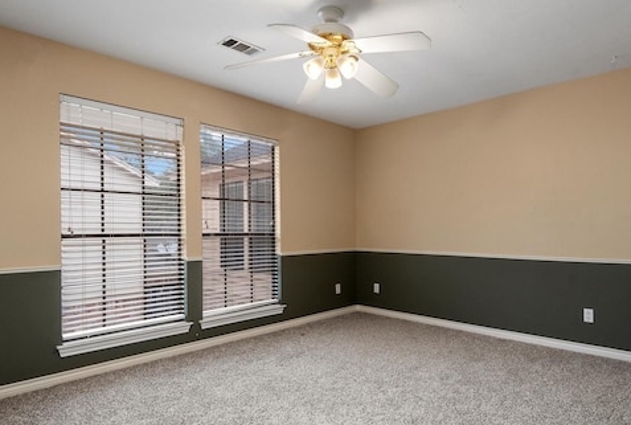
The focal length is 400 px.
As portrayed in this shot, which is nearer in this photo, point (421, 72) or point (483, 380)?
point (483, 380)

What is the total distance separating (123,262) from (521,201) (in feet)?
12.6

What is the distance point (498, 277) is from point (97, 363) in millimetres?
3846

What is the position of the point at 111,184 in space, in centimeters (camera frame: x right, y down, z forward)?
(-168, -22, 358)

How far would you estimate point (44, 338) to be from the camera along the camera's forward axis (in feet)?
10.5

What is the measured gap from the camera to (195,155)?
4.05 metres

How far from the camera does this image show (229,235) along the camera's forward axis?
4381 mm

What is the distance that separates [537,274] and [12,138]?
4605 mm

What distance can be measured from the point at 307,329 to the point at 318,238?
1.15 m

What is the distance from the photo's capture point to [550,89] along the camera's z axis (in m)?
3.83

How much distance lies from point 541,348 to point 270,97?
377 cm

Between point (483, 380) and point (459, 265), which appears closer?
point (483, 380)

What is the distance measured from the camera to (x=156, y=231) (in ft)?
12.6

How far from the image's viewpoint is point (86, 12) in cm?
285

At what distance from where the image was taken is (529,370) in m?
3.12

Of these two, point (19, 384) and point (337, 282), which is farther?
point (337, 282)

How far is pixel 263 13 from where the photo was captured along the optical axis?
2.77 metres

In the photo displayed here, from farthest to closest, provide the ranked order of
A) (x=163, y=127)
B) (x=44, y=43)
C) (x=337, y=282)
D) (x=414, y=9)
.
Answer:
1. (x=337, y=282)
2. (x=163, y=127)
3. (x=44, y=43)
4. (x=414, y=9)

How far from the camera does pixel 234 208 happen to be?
4455 mm

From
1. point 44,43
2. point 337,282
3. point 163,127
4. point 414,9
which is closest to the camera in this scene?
point 414,9

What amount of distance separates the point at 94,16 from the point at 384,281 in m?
4.05

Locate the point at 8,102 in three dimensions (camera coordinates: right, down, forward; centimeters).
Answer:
(-214, -76, 311)

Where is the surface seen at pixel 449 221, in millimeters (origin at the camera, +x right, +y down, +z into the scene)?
(1591, 112, 4662)
